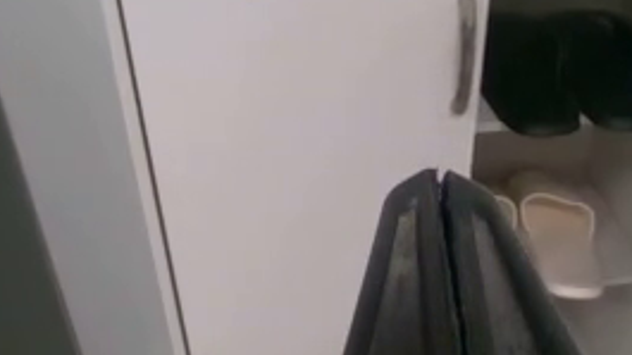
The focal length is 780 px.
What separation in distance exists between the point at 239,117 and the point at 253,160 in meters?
0.040

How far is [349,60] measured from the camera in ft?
1.949

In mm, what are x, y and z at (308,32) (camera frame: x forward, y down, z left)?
(577, -103, 5)

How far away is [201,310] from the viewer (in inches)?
28.36

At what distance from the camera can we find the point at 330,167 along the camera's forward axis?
2.122 feet

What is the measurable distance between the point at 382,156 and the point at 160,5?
0.679 feet

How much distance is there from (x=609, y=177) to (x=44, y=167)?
2.232 feet

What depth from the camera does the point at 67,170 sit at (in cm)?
97.7

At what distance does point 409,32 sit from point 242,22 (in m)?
0.120

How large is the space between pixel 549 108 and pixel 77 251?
629mm

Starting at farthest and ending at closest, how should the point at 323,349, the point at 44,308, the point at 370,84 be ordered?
the point at 44,308, the point at 323,349, the point at 370,84

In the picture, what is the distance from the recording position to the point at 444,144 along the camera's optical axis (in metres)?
0.648

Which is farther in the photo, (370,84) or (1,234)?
(1,234)

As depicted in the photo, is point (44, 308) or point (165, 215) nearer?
point (165, 215)

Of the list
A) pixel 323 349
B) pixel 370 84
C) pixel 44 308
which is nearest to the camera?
pixel 370 84

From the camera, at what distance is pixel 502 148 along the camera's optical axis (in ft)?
3.247

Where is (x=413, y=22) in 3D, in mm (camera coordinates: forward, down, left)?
(582, -111, -71)

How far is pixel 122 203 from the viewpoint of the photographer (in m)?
1.010

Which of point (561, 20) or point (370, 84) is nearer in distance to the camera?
point (370, 84)

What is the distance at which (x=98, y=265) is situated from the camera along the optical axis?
3.500 ft

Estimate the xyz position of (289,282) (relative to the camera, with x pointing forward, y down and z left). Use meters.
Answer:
(0.715, 0.094, 0.023)

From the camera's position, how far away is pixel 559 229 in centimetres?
92.7

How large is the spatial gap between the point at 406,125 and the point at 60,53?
441 mm
